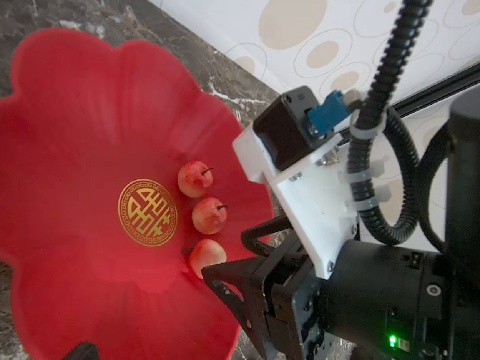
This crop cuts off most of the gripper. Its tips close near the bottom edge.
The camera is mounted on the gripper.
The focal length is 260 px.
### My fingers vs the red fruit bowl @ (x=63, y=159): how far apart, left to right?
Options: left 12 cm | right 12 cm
left 12 cm

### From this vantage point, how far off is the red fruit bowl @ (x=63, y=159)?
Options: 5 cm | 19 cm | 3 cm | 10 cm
19 cm

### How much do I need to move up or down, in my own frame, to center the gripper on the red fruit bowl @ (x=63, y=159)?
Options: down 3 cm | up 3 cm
up 3 cm

